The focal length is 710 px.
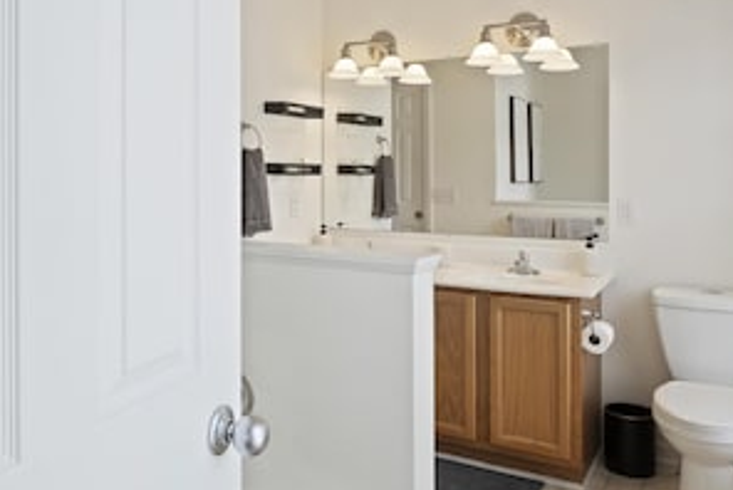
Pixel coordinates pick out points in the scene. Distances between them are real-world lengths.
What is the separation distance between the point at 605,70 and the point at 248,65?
1.67 meters

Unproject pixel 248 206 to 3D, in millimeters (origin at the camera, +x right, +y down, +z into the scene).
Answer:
(-537, -179, 3132)

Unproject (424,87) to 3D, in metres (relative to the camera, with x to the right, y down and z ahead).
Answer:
(0.30, -0.86, 3.84)

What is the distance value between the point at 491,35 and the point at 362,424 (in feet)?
7.48

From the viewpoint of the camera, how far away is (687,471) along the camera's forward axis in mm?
2783

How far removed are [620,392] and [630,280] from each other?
1.70 ft

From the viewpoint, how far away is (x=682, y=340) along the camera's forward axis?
10.1ft

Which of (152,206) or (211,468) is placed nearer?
(152,206)

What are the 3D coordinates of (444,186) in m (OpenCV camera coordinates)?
(0.39, -0.32, 3.81)

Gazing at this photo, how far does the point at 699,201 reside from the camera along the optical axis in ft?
10.6

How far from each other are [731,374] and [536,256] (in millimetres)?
933

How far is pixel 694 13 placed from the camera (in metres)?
3.18

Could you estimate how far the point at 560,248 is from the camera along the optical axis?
351cm

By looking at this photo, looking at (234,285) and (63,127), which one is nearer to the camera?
(63,127)

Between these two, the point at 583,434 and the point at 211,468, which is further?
the point at 583,434

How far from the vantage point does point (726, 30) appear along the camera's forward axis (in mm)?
3132

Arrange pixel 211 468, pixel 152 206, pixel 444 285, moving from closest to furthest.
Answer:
pixel 152 206 < pixel 211 468 < pixel 444 285

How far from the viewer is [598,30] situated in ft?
11.0

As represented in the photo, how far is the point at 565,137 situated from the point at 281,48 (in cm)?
149

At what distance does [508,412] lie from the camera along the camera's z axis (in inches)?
124

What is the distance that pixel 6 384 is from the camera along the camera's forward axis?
601 mm

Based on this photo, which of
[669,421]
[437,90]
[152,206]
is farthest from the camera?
[437,90]

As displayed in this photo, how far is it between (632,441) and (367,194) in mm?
1782
